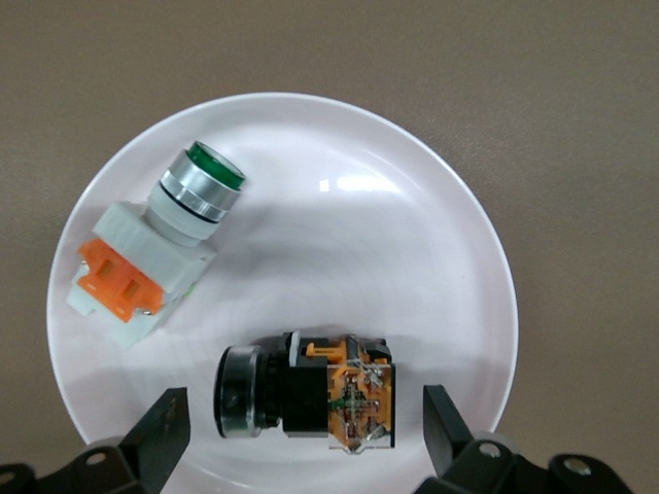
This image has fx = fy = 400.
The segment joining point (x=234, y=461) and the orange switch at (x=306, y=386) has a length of 68 mm.
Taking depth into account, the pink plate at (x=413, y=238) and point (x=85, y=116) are 147 mm apart.
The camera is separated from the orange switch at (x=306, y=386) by 148 mm.
